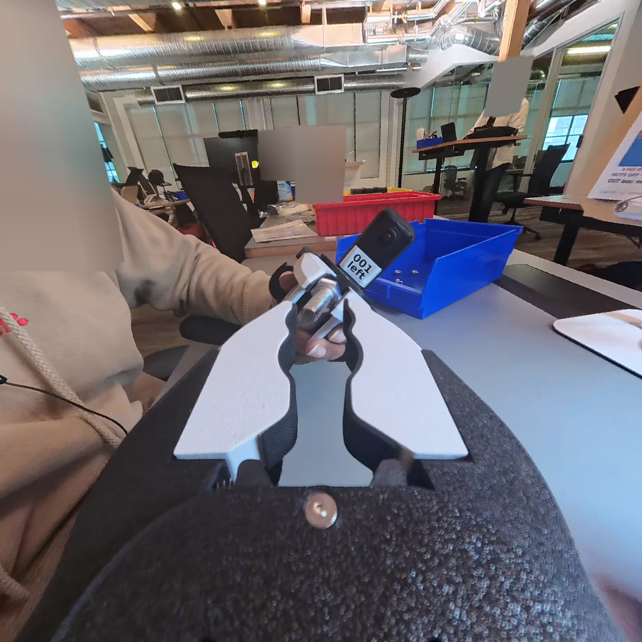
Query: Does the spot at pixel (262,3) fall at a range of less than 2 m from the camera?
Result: No.
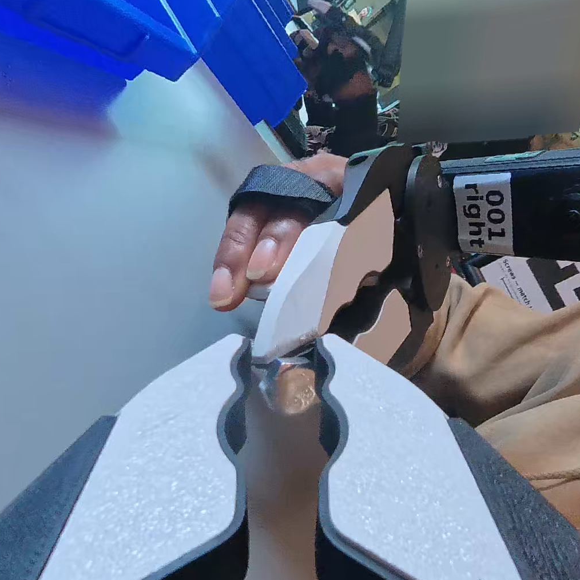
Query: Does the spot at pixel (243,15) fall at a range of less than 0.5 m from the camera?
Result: No.
